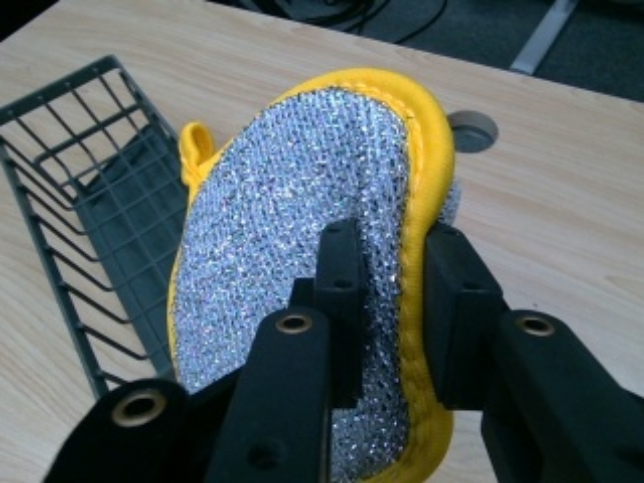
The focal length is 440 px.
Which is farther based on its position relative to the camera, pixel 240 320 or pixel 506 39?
pixel 506 39

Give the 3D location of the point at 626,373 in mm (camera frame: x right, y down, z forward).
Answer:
(178, 77, 242)

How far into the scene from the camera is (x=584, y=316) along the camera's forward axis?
0.26m

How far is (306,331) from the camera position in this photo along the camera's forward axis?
0.07 meters

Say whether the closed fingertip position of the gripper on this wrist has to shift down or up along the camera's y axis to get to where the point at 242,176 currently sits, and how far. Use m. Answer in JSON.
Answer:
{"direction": "up", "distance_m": 0.025}

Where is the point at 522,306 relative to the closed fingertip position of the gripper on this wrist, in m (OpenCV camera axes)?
(0.112, 0.036, 0.160)

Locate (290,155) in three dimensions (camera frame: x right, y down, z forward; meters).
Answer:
(-0.008, -0.022, 0.112)

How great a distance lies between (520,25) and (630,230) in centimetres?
131.7

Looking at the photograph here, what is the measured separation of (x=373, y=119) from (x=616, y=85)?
54.53 inches

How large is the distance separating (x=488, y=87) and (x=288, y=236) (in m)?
0.34

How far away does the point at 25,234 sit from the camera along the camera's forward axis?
1.218 feet

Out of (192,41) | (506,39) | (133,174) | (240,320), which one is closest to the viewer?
(240,320)

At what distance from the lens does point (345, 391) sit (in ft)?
0.26

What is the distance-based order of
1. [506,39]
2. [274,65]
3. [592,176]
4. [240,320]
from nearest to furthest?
[240,320] < [592,176] < [274,65] < [506,39]

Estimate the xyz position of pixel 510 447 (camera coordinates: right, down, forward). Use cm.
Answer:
(2.9, 3.2, 6.6)

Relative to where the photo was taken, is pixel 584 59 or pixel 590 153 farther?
pixel 584 59

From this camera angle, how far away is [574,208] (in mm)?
303

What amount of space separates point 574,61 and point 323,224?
1.44 metres

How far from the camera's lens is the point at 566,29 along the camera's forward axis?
1293mm

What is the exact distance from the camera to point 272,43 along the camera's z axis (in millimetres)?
452

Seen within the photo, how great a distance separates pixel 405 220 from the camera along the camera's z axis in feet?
0.30

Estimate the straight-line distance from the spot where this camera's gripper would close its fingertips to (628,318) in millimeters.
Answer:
231

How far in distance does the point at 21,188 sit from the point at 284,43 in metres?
0.29

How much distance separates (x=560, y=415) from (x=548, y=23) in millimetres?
1587

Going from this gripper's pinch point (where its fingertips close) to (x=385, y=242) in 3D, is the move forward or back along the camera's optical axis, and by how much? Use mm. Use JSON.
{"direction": "back", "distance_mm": 20}

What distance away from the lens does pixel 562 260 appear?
0.28 metres
